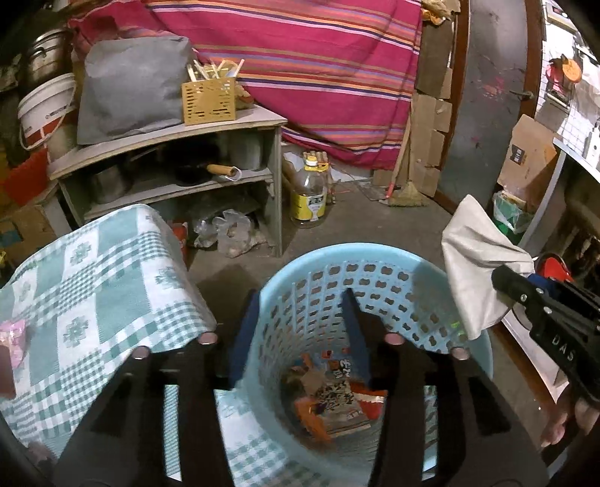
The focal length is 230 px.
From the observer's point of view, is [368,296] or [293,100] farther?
[293,100]

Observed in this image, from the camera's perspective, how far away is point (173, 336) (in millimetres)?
178

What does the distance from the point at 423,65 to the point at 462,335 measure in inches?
62.76

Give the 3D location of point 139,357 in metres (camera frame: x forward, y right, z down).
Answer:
(0.061, -0.058, 0.043)

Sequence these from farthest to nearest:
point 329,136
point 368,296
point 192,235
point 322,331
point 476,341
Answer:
1. point 329,136
2. point 192,235
3. point 322,331
4. point 368,296
5. point 476,341

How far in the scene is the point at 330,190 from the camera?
51.20 inches

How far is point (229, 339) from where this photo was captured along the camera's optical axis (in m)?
0.081

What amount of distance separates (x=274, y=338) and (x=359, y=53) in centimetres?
122.2

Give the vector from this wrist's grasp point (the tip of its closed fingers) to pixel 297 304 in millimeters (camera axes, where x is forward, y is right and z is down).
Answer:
(132, -3, 41)

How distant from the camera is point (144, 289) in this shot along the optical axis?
214 mm

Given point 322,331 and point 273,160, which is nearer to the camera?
point 322,331

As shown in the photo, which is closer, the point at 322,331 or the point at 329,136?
the point at 322,331

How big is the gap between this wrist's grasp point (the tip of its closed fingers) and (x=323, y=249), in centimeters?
12.7

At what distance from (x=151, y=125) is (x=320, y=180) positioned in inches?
28.89

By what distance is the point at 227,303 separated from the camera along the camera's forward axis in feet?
2.532

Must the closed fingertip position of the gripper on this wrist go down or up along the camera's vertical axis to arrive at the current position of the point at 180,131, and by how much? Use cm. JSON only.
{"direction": "up", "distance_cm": 32.0}

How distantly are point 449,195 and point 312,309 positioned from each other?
4.827ft

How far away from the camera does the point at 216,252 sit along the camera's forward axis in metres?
0.942

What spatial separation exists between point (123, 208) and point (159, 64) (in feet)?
1.511

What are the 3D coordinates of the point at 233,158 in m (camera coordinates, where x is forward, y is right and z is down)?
(0.750, -0.231, -0.279)

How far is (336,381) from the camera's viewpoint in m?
0.306

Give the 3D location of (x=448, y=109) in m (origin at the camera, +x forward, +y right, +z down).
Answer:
(1.071, 0.942, -0.815)

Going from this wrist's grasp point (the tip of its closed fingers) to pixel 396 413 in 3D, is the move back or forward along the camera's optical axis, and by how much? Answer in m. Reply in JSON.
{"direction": "back", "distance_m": 0.088}

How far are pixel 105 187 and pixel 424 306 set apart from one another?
36.07 inches

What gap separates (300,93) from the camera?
88.6 cm

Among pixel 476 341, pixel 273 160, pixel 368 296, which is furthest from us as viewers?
pixel 273 160

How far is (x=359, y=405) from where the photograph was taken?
0.872ft
